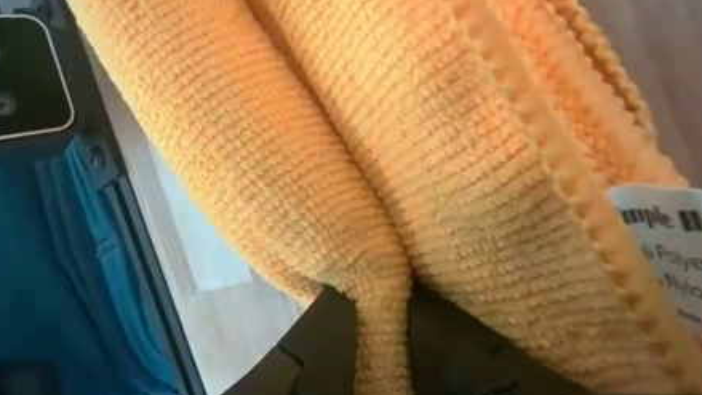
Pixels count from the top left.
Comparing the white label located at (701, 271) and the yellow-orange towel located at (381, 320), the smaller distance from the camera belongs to the white label.
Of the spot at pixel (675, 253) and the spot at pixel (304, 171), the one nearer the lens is the spot at pixel (675, 253).
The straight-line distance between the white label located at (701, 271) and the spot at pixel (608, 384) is 20 mm.
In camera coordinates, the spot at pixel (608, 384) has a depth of 73 mm.
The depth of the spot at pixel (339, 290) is 91 mm.
